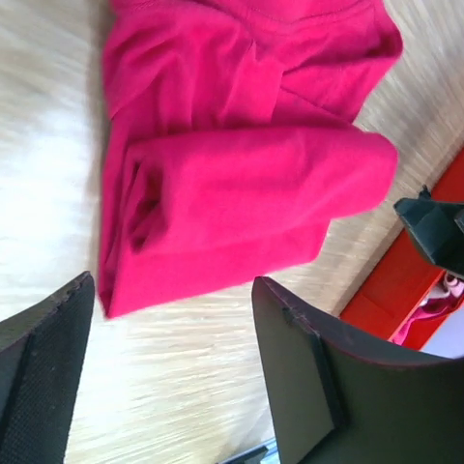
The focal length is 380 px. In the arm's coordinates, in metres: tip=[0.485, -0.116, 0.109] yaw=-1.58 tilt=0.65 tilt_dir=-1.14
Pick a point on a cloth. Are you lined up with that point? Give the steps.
Cloth: pixel (238, 154)
Going straight down, the gripper lands at: (80, 185)
Gap right in the picture ≈ 0.077 m
Gap up in the picture ≈ 0.016 m
Picture right, in the arm's axes = (cos(yaw), sin(yaw)) = (cos(-1.58), sin(-1.58)) = (-0.009, -1.000)
Picture up, in the arm's axes = (-sin(yaw), cos(yaw)) = (1.000, -0.009)
Move = gap right × picture right + gap up × picture up = 0.077 × (-0.009, -1.000) + 0.016 × (1.000, -0.009) = (0.015, -0.077) m
Goal = tip + move = (0.485, -0.116) + (0.015, -0.077) = (0.500, -0.193) m
Distance to move = √(0.015² + (-0.077)²) = 0.078 m
Lined up (within 0.02 m)? 0.078 ≥ 0.02, so no
